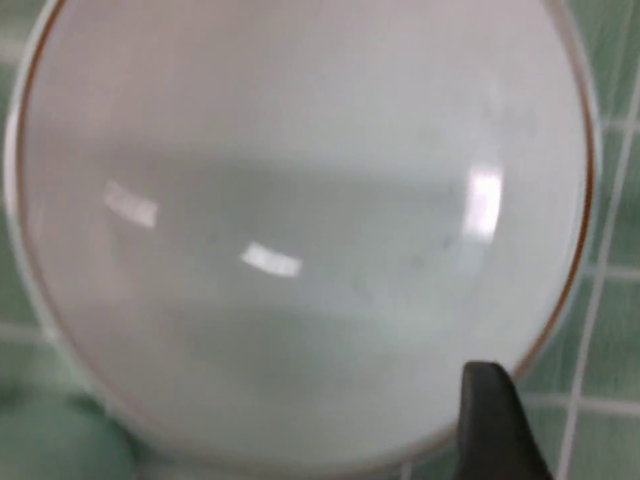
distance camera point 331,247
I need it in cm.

17.3 centimetres.

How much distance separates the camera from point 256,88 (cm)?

16.8 centimetres.

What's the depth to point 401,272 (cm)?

17.1 centimetres.

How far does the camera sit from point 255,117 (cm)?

16.9 centimetres.

